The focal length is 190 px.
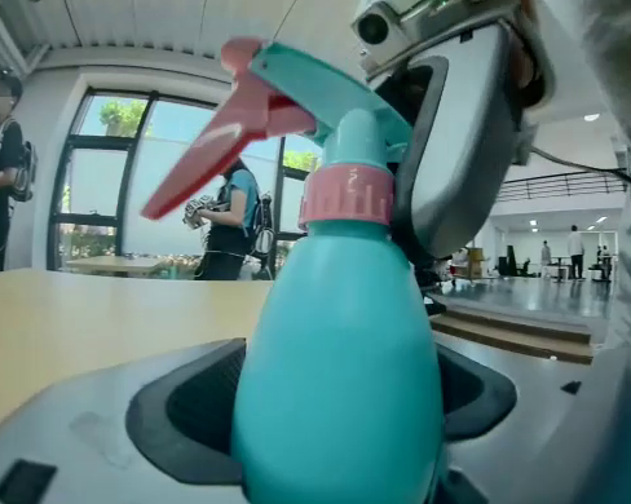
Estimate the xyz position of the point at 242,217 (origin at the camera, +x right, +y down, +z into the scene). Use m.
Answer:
(-0.422, -0.195, 1.081)

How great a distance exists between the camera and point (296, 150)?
236.5cm

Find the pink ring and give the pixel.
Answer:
[348, 195]

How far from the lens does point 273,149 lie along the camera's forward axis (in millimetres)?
2237

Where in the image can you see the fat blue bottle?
(338, 406)

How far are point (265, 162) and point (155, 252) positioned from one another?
1.59m

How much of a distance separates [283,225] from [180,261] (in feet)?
4.03

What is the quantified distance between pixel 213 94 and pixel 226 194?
1.61 metres

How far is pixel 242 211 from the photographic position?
107.6cm

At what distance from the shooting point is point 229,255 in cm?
109.0

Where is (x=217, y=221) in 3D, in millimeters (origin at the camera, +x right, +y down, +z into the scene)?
(-560, -171, 1051)

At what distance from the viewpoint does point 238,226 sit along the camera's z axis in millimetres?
1091

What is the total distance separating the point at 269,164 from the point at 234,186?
1359 millimetres

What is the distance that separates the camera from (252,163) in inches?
84.13

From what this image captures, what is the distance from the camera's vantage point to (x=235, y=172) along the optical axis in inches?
43.02

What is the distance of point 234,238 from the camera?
1.10 m

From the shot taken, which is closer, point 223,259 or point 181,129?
point 223,259
